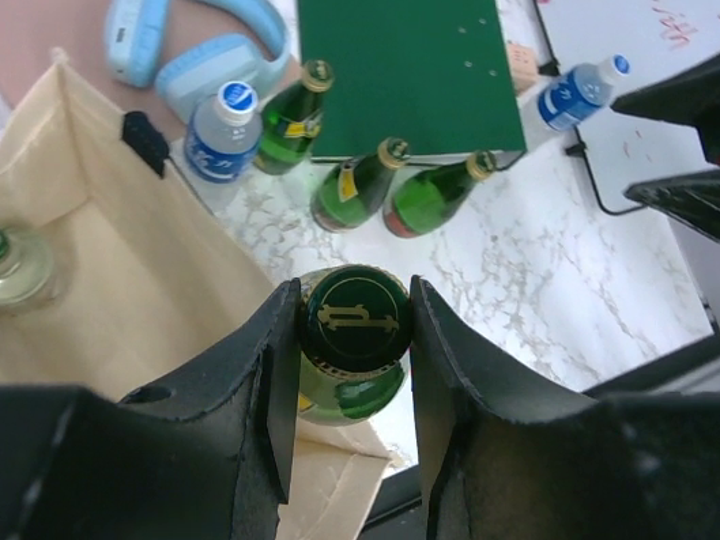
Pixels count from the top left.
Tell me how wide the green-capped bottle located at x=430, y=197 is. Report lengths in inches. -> About 2.2 in.
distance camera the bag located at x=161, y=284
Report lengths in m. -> The camera is 0.541 m from the bag located at x=161, y=284.
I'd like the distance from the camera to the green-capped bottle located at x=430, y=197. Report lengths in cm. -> It's 58.2 cm away.
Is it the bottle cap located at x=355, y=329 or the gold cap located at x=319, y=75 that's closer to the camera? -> The closer one is the bottle cap.
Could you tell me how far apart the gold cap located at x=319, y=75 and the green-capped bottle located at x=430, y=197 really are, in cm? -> It's about 18.6 cm.
